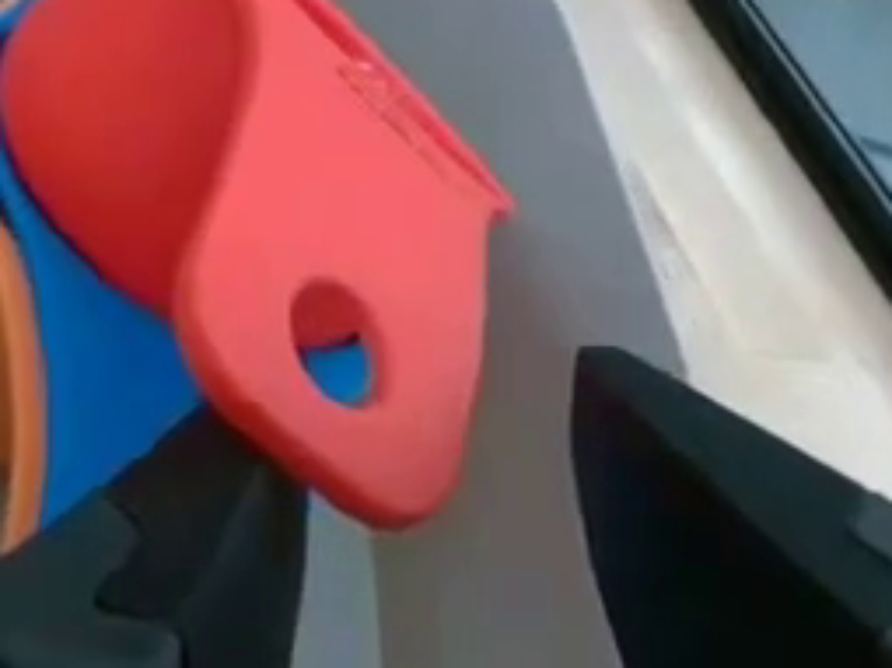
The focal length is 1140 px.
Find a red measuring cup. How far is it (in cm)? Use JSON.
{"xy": [246, 169], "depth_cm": 10.1}
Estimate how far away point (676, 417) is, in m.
0.087
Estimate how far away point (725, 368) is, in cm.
32.6
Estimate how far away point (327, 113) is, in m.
0.116
